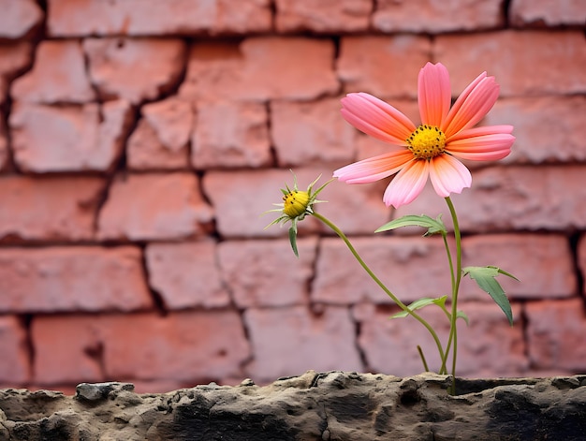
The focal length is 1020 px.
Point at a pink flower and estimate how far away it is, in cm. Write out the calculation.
Pixel: (427, 138)
Edge pixels: (333, 173), (511, 126)
Span in pixels = √((511 − 333)² + (173 − 126)²) = 184 px
Real span ≈ 8.2 cm
Depth = focal length × real span / span in pixels = 1020 × 8.2 / 184 = 45.5 cm
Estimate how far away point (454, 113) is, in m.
0.456
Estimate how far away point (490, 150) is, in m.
0.441
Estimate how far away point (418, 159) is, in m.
0.461
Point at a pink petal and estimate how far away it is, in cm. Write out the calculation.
Pixel: (373, 168)
Edge pixels: (334, 177), (412, 156)
Span in pixels = √((412 − 334)² + (177 − 156)²) = 81 px
Real span ≈ 3.6 cm
Depth = focal length × real span / span in pixels = 1020 × 3.6 / 81 = 45.3 cm
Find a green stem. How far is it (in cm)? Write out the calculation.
Pixel: (454, 292)
Edge pixels: (448, 197), (452, 393)
Span in pixels = √((452 − 448)² + (393 − 197)²) = 196 px
Real span ≈ 9.5 cm
Depth = focal length × real span / span in pixels = 1020 × 9.5 / 196 = 49.4 cm
